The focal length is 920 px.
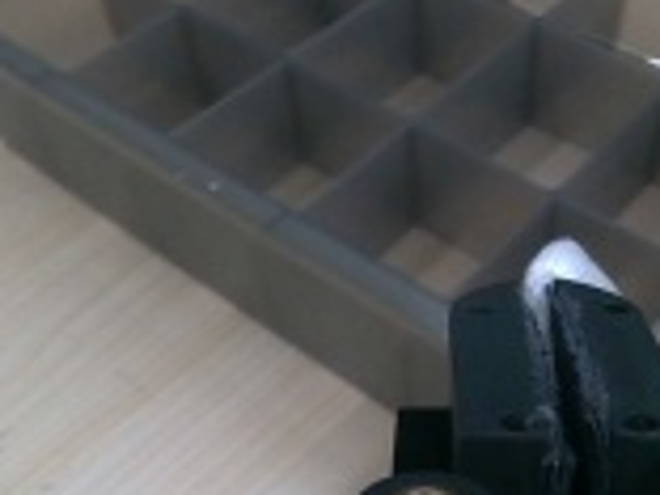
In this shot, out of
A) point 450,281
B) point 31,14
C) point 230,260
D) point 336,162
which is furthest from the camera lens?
point 31,14

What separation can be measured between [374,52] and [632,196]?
0.397 ft

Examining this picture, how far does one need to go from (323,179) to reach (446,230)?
0.061m

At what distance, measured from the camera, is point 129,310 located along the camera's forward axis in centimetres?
33.4

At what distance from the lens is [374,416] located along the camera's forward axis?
29.2 cm

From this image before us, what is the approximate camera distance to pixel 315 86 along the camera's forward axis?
34.1 cm

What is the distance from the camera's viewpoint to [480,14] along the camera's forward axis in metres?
0.365

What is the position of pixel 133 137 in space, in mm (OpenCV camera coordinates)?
(-55, -31, 277)

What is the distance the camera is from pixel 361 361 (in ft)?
0.914

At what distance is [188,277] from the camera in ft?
1.121

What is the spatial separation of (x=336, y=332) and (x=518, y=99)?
0.142m

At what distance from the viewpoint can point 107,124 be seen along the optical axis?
282mm

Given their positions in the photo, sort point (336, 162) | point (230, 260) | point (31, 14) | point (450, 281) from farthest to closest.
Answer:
point (31, 14) > point (336, 162) > point (450, 281) > point (230, 260)

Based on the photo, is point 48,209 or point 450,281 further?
point 48,209

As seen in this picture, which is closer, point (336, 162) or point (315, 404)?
point (315, 404)

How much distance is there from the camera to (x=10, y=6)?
388 millimetres

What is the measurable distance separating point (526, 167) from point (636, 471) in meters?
0.299

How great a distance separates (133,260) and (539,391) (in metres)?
0.281

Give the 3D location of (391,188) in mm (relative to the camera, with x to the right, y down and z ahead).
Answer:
(22, -20, 323)

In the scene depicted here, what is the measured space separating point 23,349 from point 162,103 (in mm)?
118

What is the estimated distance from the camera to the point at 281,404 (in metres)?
0.300

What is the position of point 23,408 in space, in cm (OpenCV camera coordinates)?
(-9.8, 5.3, 31.1)

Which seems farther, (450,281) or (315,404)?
(450,281)
